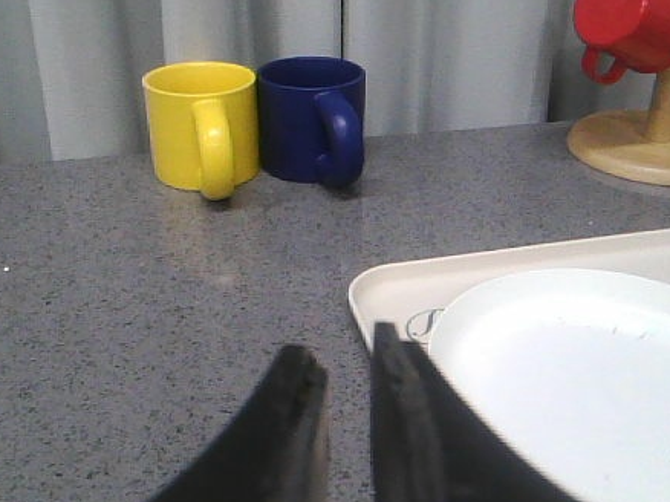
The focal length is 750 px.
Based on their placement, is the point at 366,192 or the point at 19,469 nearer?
the point at 19,469

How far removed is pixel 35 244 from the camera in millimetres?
526

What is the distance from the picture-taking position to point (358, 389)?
15.40 inches

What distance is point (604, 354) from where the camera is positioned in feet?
1.35

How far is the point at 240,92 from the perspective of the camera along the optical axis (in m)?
0.57

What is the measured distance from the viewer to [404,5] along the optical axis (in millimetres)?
648

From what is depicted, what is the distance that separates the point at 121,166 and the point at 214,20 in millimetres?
146

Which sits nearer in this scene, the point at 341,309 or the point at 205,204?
the point at 341,309

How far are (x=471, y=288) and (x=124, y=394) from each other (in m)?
0.21

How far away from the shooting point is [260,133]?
1.994 ft

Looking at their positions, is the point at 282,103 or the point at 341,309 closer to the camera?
the point at 341,309

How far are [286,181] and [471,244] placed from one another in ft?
0.56

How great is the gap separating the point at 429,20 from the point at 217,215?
26.8 cm

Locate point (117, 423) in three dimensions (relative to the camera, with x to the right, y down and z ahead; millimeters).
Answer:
(-106, 83, 371)

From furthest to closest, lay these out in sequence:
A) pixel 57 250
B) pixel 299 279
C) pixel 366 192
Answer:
pixel 366 192, pixel 57 250, pixel 299 279

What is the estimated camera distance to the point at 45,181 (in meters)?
0.61

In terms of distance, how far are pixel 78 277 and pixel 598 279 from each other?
323 millimetres

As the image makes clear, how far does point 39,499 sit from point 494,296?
257mm

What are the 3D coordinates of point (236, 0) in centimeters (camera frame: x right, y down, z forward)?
(-8.4, -21.3, 63.2)

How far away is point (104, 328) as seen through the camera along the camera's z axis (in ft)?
1.44

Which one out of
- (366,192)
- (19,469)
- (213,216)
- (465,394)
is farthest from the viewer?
(366,192)

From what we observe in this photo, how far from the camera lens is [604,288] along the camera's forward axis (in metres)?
0.44

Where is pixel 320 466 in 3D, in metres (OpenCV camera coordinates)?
(-0.002, 0.028, 0.100)
